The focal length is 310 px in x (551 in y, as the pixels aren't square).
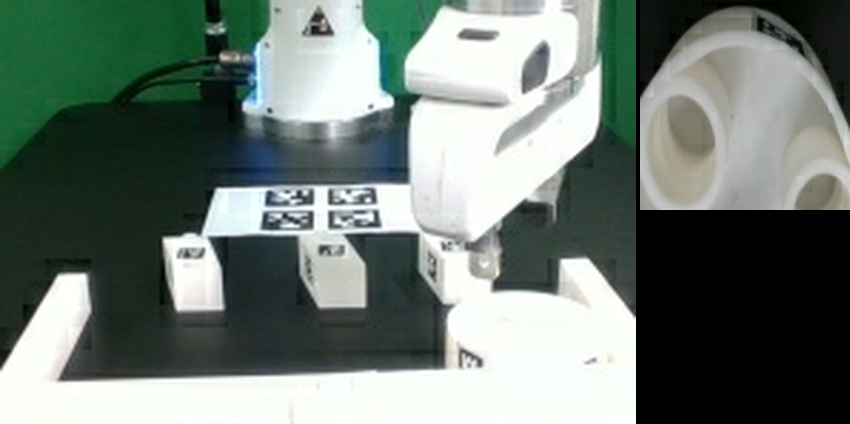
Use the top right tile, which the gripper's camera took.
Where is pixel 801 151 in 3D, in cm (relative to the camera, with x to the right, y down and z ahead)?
(2.3, 1.1, 12.8)

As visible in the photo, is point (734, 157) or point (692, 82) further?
point (734, 157)

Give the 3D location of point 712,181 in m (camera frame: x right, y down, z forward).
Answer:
(-0.013, 0.017, 0.124)

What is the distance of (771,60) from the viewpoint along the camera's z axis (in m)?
0.132

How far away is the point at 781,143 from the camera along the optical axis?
0.456 feet

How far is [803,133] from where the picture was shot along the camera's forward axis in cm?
13.4

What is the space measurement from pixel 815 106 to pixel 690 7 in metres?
0.060

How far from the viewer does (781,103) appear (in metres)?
0.136

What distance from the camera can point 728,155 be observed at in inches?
5.54

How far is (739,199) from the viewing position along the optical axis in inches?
5.67

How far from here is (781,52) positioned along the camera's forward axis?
0.111 meters

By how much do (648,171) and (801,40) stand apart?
6.8cm

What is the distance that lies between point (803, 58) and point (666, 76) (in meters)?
0.049

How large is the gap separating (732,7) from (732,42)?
28 mm

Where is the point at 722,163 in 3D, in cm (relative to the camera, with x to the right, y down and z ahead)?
(-0.9, 1.3, 12.1)

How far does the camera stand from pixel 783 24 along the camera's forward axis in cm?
13.2

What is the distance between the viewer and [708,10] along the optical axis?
0.459 feet

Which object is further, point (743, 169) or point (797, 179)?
point (743, 169)

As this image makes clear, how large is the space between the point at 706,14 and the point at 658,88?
0.108 ft

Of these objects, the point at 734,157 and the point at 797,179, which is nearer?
the point at 797,179
